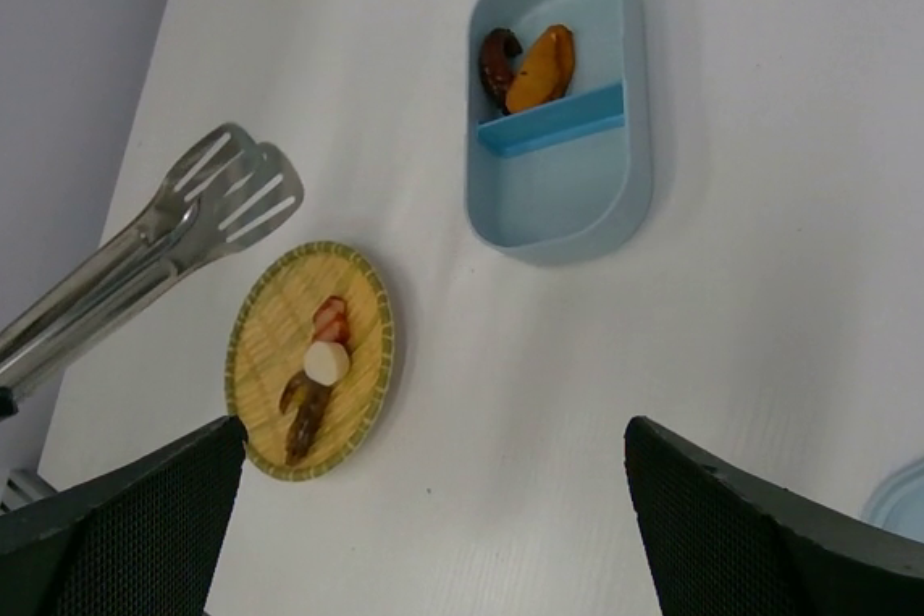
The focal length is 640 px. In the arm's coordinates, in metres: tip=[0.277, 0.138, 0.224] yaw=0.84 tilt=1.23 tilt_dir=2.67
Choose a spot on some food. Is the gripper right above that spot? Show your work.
Food: at (548, 67)
Going straight down, the gripper lands at: (683, 472)
Offset right in the image ≈ -0.048 m
Offset up in the image ≈ 0.241 m
Image right, in the arm's axes = (cos(yaw), sin(yaw)) = (cos(0.84), sin(0.84)) = (0.667, 0.745)
Image up, in the arm's axes = (-sin(yaw), cos(yaw)) = (-0.745, 0.667)
Move = offset right · image right + offset up · image up = -0.048 · (0.667, 0.745) + 0.241 · (-0.745, 0.667) = (-0.212, 0.125) m
Goal = tip + move = (0.277, 0.138) + (-0.212, 0.125) = (0.065, 0.263) m
Length of the move = √((-0.212)² + 0.125²) = 0.246 m
Lined up (within 0.02 m)? 0.246 ≥ 0.02, so no
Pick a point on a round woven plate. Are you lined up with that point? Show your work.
Round woven plate: at (272, 333)
Going straight down, the gripper lands at: (683, 472)
Offset right in the image ≈ -0.307 m
Offset up in the image ≈ 0.119 m
Image right, in the arm's axes = (cos(yaw), sin(yaw)) = (cos(0.84), sin(0.84)) = (0.667, 0.745)
Image up, in the arm's axes = (-sin(yaw), cos(yaw)) = (-0.745, 0.667)
Move = offset right · image right + offset up · image up = -0.307 · (0.667, 0.745) + 0.119 · (-0.745, 0.667) = (-0.293, -0.149) m
Goal = tip + move = (0.277, 0.138) + (-0.293, -0.149) = (-0.016, -0.011) m
Length of the move = √((-0.293)² + (-0.149)²) = 0.329 m
Lined up (within 0.02 m)? 0.329 ≥ 0.02, so no
